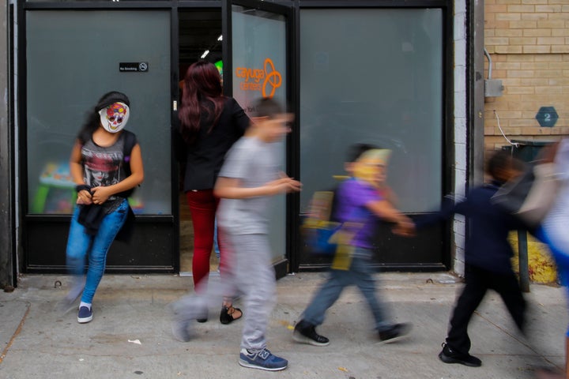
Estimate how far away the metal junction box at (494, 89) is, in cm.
561.3
